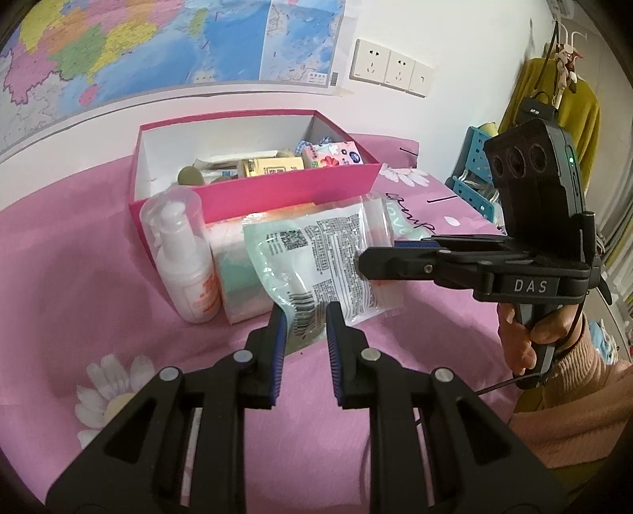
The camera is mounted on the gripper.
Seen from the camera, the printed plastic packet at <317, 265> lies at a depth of 11.7 centimetres.
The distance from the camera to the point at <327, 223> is 12.5 centimetres.
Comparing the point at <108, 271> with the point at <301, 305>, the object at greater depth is the point at <108, 271>.
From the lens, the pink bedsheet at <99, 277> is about 19.7 centimetres away.
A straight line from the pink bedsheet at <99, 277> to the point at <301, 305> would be 24.5 centimetres long.
